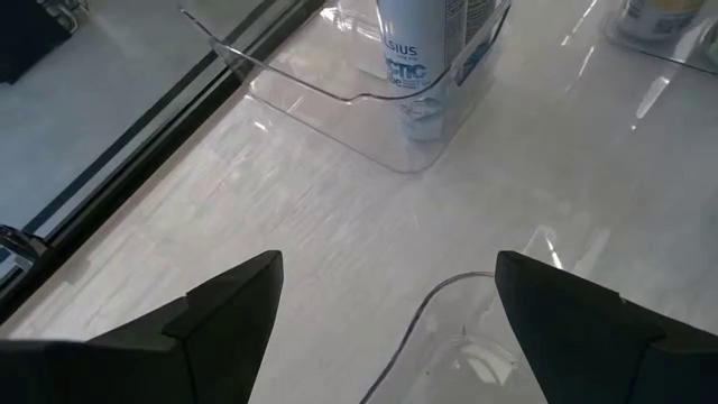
What's the depth to the surface at (411,120)?
1) 0.517 m
2) 0.296 m
2) 0.296 m
What's nearer the camera in this picture, the surface at (457,145) or the surface at (328,365)?
1) the surface at (457,145)
2) the surface at (328,365)
2) the surface at (328,365)
From the camera, how far is the surface at (542,108)?
1) 0.198 m
2) 0.123 m
3) 0.318 m
4) 0.076 m
3) 0.318 m
Estimate how far the surface at (662,210) lies from the surface at (457,145) in the physical scene.
1) 0.097 m
2) 0.157 m
2) 0.157 m
Compute the depth of the surface at (662,210) in camera coordinates.
1) 0.262 m
2) 0.515 m
1) 0.262 m
